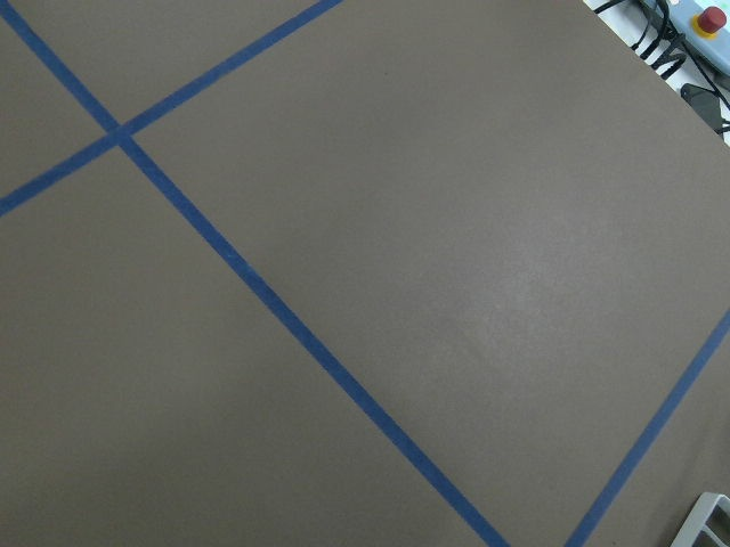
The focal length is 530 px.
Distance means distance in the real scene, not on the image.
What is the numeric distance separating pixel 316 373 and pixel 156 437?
0.10 meters

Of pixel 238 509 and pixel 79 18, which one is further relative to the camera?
pixel 79 18

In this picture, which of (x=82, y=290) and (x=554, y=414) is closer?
(x=82, y=290)

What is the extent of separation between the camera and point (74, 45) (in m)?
0.35

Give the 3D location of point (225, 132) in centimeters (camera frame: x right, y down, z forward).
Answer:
(-9.7, -9.6, 36.2)

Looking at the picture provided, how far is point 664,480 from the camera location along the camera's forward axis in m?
0.36

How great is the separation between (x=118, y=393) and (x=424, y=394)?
0.18 m

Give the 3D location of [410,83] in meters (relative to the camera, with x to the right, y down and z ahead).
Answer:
(0.034, -0.146, 0.410)

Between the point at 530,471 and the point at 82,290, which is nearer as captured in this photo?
the point at 82,290

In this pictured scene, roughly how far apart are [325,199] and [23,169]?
18.8 cm

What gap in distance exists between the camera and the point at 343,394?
0.33 metres

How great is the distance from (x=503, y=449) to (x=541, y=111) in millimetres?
269

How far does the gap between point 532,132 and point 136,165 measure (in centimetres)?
29.7

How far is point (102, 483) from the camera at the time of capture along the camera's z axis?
0.935 ft

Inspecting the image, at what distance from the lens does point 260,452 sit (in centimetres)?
30.8

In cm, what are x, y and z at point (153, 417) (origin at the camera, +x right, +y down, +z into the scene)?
(-12.1, 8.3, 30.0)

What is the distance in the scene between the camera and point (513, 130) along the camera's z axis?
1.380 feet

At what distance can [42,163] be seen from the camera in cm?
32.7

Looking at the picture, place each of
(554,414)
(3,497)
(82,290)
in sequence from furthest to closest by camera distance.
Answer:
(554,414) > (82,290) > (3,497)

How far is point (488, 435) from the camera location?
1.127ft

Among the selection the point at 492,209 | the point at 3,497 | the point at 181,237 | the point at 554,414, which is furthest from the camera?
the point at 492,209

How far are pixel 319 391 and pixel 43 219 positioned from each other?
19.7 centimetres

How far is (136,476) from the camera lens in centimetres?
29.0
